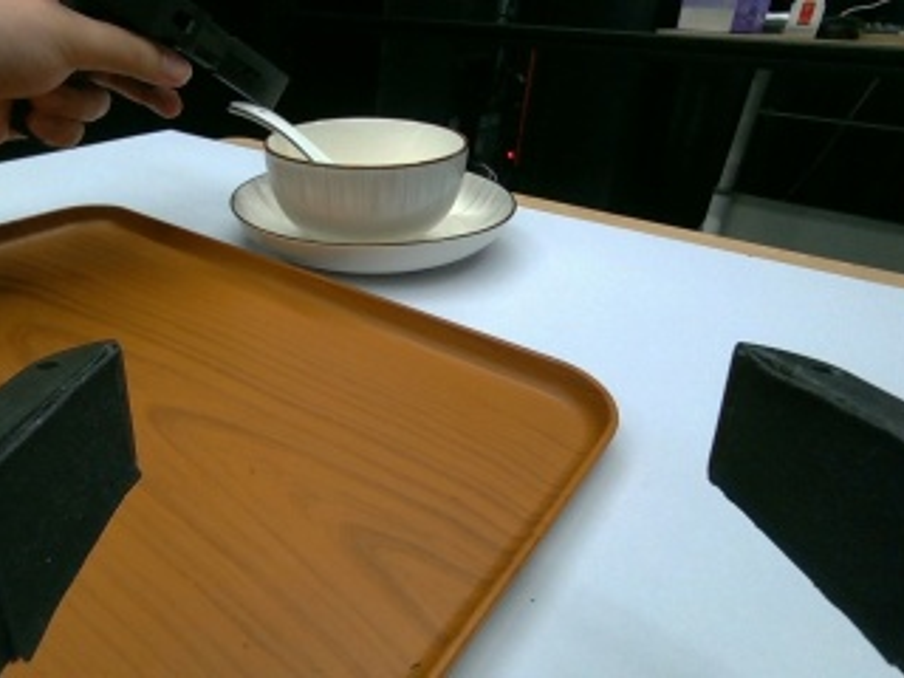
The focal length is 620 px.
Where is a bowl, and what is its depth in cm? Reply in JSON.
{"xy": [374, 199], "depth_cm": 31.8}
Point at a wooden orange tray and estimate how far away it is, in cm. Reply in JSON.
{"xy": [374, 444], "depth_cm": 22.5}
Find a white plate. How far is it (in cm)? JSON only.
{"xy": [436, 244], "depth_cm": 32.8}
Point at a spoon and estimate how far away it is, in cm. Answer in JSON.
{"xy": [298, 139], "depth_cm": 37.5}
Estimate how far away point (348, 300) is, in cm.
31.1
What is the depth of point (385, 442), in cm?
22.6
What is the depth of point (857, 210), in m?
1.403
